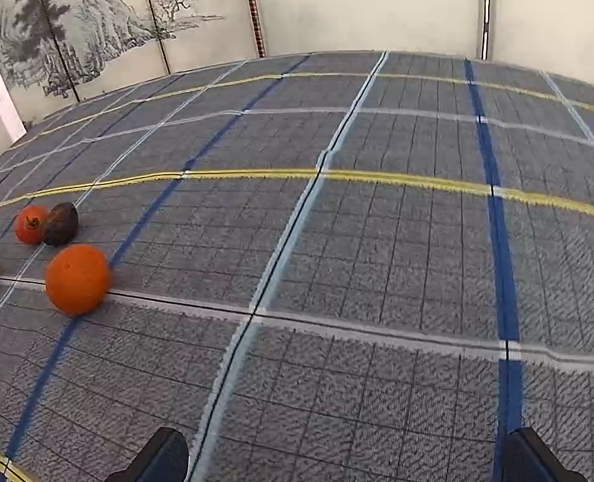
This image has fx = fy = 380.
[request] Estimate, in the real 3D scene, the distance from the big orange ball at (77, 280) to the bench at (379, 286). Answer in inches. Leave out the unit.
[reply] 5.8
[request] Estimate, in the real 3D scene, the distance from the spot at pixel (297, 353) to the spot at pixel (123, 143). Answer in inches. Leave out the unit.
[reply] 13.0
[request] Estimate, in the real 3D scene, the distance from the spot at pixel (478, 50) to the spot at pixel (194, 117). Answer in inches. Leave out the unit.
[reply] 24.5
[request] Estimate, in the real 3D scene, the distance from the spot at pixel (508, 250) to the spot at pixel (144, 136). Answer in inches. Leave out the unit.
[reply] 13.6
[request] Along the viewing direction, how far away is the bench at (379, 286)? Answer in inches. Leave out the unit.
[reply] 6.3
